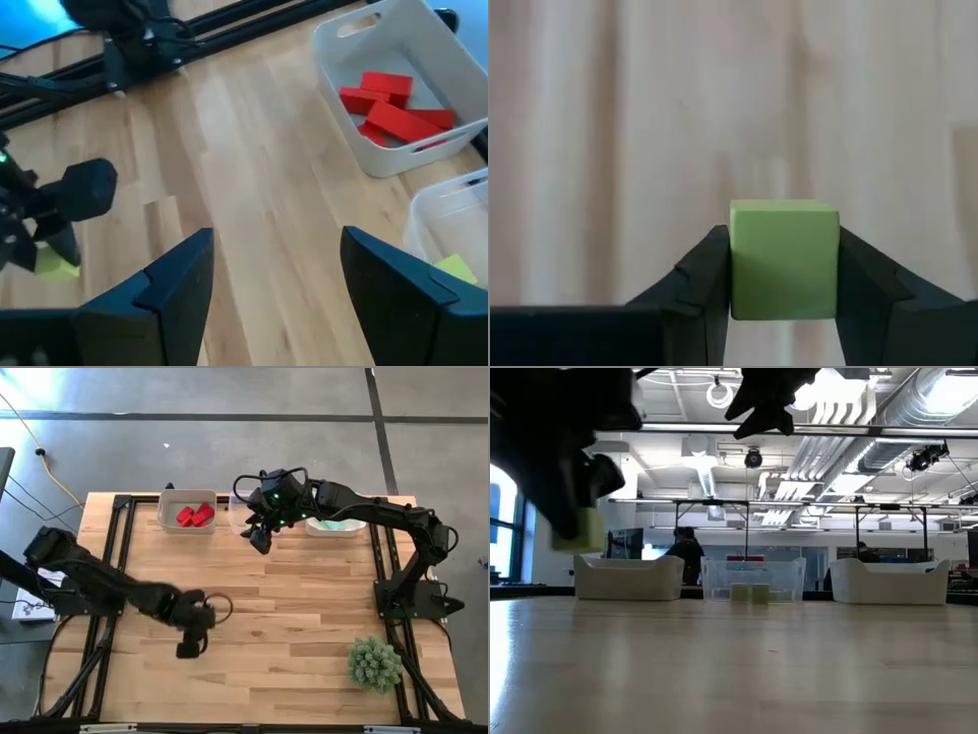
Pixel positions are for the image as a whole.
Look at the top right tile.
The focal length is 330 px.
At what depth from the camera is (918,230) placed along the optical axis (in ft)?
0.559

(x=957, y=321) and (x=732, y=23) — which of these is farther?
(x=732, y=23)

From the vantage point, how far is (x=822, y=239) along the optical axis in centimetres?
8.5

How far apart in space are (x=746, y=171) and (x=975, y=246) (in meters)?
0.131

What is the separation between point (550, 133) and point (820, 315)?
154mm

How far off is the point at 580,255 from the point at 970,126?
0.712 feet

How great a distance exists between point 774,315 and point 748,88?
122 millimetres

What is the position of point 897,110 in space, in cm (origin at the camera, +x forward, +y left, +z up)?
(17.5, -8.9, 4.0)

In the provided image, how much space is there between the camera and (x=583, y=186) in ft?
0.550

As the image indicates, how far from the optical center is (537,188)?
0.167 m

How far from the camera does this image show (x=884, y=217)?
170 millimetres

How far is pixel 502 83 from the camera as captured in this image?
170 mm

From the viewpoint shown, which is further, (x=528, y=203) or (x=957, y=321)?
(x=528, y=203)

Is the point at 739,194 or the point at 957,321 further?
the point at 739,194

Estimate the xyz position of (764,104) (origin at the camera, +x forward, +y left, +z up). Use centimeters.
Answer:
(17.3, -1.6, 4.1)

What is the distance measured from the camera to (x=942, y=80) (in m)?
0.177

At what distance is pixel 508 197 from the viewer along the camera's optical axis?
6.54 inches
